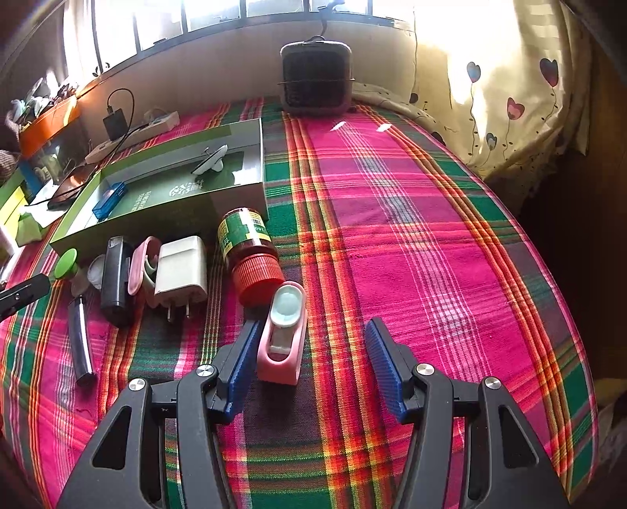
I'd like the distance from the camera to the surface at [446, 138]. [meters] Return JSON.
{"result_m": 0.383}
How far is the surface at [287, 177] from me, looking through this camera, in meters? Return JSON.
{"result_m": 0.222}
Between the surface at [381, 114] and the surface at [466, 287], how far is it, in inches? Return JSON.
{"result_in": 14.4}
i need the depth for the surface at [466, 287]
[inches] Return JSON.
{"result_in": 5.5}
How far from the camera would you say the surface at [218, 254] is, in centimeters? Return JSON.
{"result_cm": 16.2}
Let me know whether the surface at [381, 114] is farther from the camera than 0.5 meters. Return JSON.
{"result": false}
